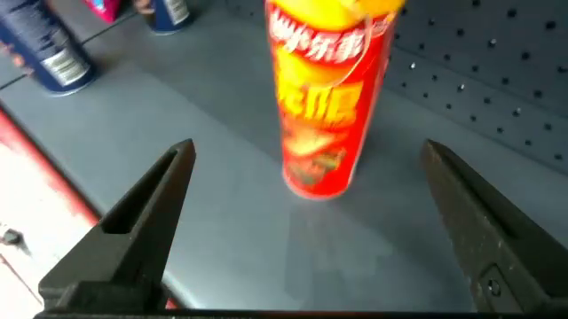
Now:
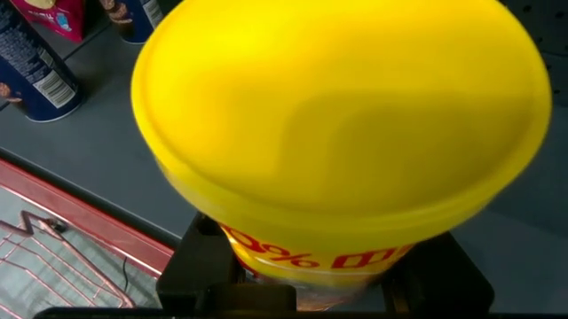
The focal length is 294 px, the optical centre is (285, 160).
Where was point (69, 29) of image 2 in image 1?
[104, 9]
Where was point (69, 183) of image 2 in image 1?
[55, 157]
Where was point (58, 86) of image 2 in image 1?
[68, 64]
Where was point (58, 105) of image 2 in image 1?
[66, 82]
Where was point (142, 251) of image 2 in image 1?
hidden
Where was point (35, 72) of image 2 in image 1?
[47, 48]
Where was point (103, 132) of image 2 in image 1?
[100, 114]
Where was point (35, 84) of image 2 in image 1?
[45, 60]
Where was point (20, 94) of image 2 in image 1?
[34, 66]
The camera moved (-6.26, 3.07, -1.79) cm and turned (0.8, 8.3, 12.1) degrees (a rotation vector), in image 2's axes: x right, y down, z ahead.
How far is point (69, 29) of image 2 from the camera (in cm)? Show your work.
In image 1: (104, 9)
Lens distortion: small
With the camera's turn undone = (104, 9) rotated by (-0.8, -8.3, -12.1) degrees = (9, 47)
Shift in x = 9 - 69 = -60 px
Pixels from centre = 9 - 285 = -276 px
Depth = (focal length * move right - pixels from centre * move ahead) / shift = (294 * (-6.26) - (-276) * (-1.79)) / (-60) = (-1840.44 - 494.04) / (-60) = -2334.48 / (-60) = 38.9 cm
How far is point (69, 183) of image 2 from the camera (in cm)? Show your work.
In image 1: (55, 157)
Lens distortion: small
With the camera's turn undone = (55, 157) rotated by (-0.8, -8.3, -12.1) degrees = (-17, 221)
Shift in x = -17 - 69 = -86 px
Pixels from centre = -17 - 285 = -302 px
Depth = (focal length * move right - pixels from centre * move ahead) / shift = (294 * (-6.26) - (-302) * (-1.79)) / (-86) = (-1840.44 - 540.58) / (-86) = -2381.02 / (-86) = 27.7 cm
